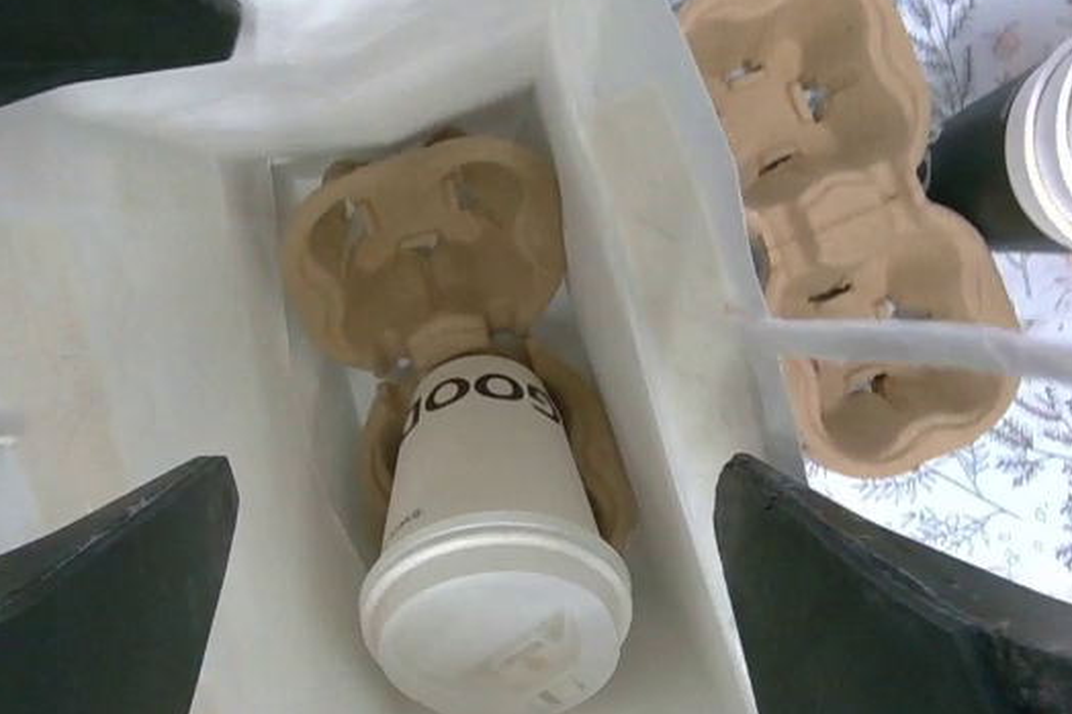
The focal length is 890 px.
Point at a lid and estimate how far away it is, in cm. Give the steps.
Pixel: (522, 569)
Edge pixels: (361, 617), (629, 617)
Apparent size = 629 − 361 = 268 px
True size ≈ 7.8 cm
Depth = focal length × true size / apparent size = 890 × 7.8 / 268 = 25.9 cm
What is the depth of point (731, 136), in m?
0.40
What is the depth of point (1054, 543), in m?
0.43
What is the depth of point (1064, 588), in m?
0.43
